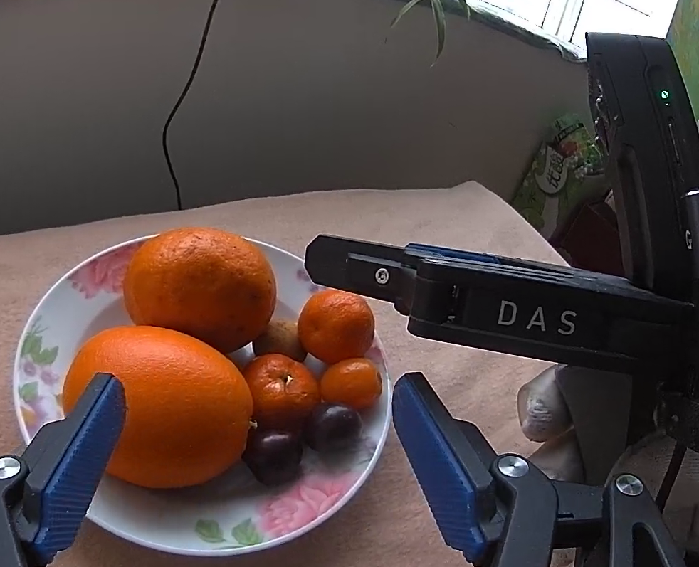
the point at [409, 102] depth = 21.4in.
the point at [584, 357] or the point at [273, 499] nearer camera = The point at [584, 357].
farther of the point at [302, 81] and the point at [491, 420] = The point at [302, 81].
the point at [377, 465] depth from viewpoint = 8.3in.
